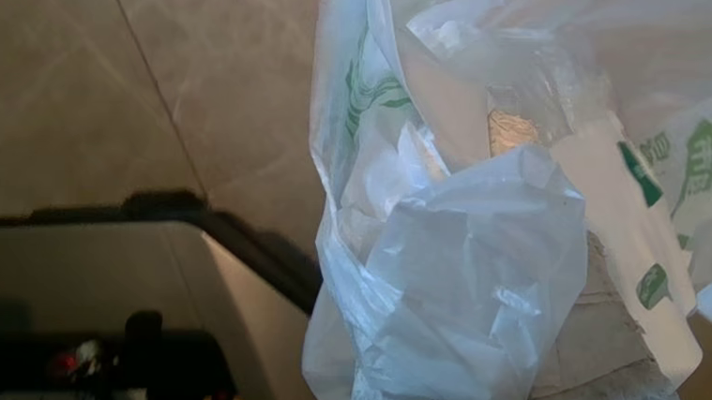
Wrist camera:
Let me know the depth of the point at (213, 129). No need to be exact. 0.78 m
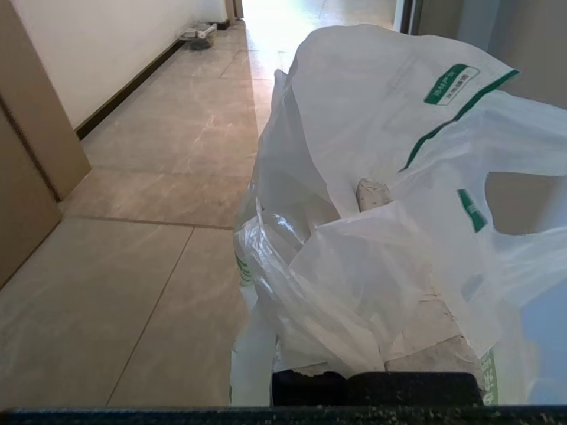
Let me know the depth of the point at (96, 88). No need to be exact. 1.68 m
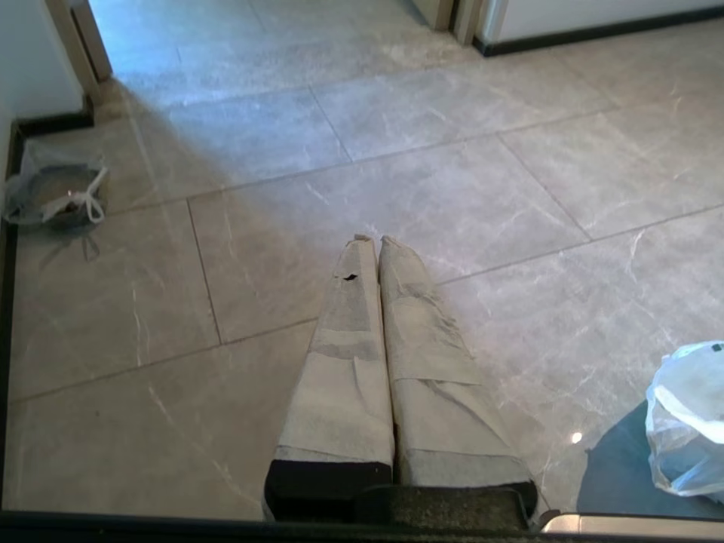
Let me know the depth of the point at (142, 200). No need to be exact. 1.10 m
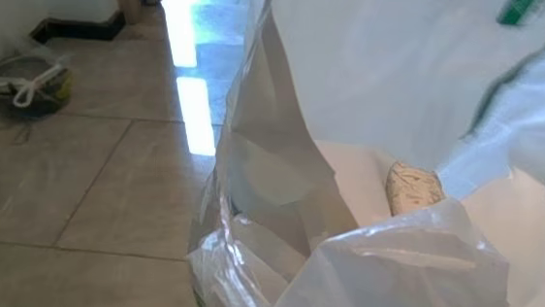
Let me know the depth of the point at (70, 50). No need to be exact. 1.74 m
